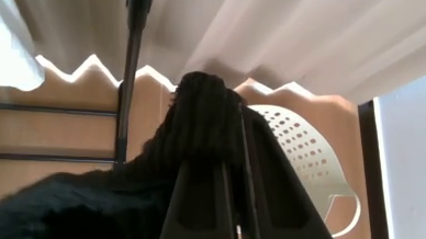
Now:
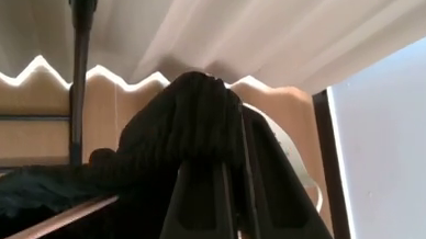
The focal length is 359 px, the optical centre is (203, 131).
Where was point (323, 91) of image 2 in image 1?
[369, 101]
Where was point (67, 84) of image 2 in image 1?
[117, 83]
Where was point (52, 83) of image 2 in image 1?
[103, 81]
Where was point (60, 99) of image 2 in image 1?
[110, 96]
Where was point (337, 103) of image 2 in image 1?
[384, 115]
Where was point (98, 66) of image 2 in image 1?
[146, 66]
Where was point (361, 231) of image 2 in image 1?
out of view
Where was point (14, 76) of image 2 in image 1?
[70, 73]
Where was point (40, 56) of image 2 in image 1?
[93, 55]
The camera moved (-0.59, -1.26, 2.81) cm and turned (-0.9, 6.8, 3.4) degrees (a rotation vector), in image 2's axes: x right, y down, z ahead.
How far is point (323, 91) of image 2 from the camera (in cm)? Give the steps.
Match in image 1: (369, 101)
Lens distortion: small
With the camera's turn undone = (369, 101) rotated by (0.9, -6.8, -3.4) degrees = (318, 89)
Shift in x = 318 - 323 = -5 px, too small to triangulate
Depth by eye ≈ 152.3 cm
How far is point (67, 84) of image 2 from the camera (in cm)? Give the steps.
Match in image 1: (117, 83)
Lens distortion: small
With the camera's turn undone = (117, 83) rotated by (0.9, -6.8, -3.4) degrees = (67, 82)
Shift in y = 82 - 84 = -2 px, too small to triangulate
Depth by eye ≈ 120.6 cm
